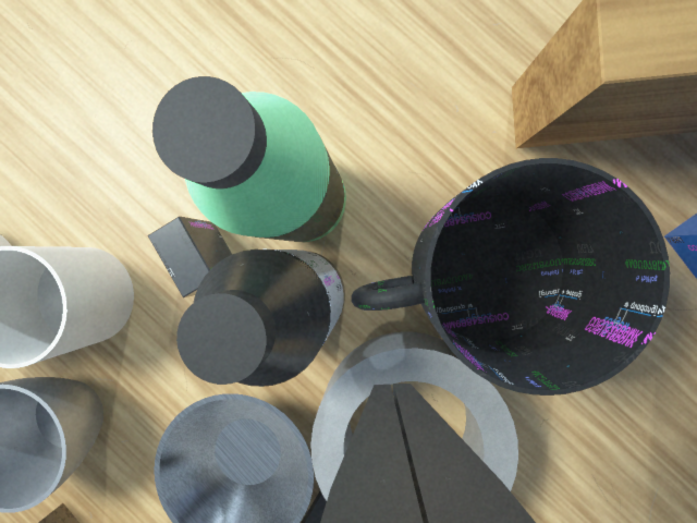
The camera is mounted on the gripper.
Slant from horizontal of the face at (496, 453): 0°
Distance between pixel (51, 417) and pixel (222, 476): 12.5 centimetres
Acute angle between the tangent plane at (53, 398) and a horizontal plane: 85°
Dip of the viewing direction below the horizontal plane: 86°
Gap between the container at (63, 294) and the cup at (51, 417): 1.3 centimetres
